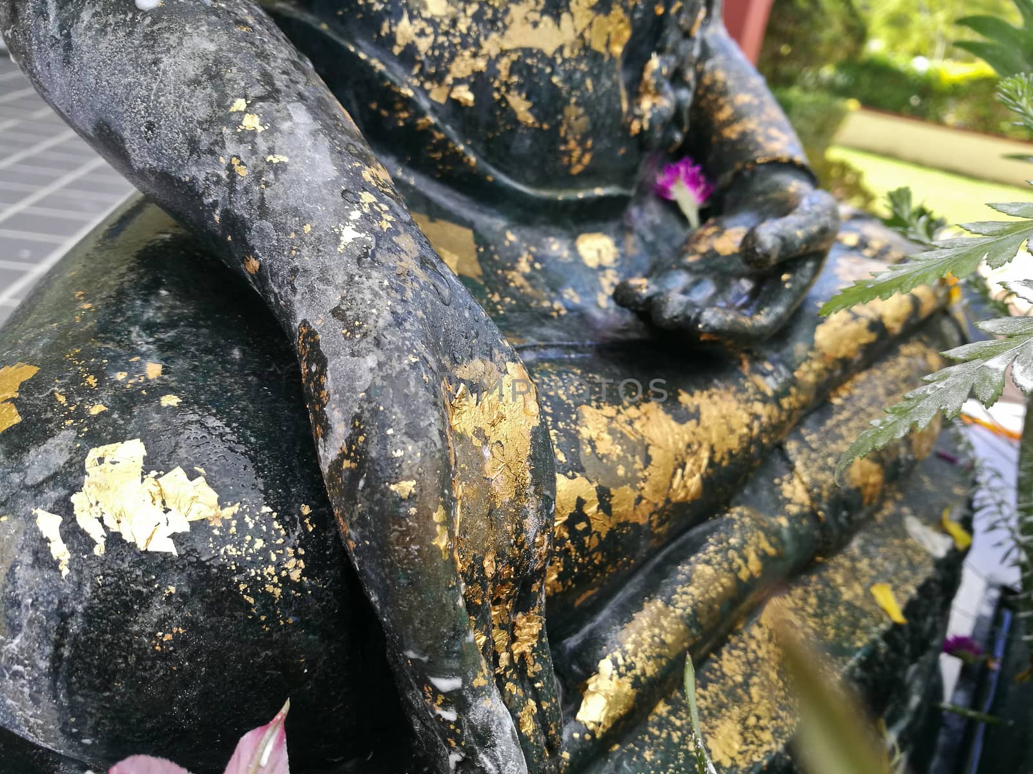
Query: Would you mind estimating how wide the statue's hand near 742,260 is? Use centimeters.
Result: approximately 5.0 cm
Query: How big is the gold leaf flake near 139,498 along its longest side? Use centimeters.
Result: approximately 4.5 cm
Query: Judging by the image, how wide do you think the gold leaf flake near 139,498 is? Use centimeters.
Result: approximately 2.9 cm
Query: depth of the statue's hand near 742,260
Use centimeters.
Result: approximately 50.2 cm
Query: how far between the statue's hand near 742,260 and the gold leaf flake near 139,498
Use centimeters.
Result: approximately 25.7 cm
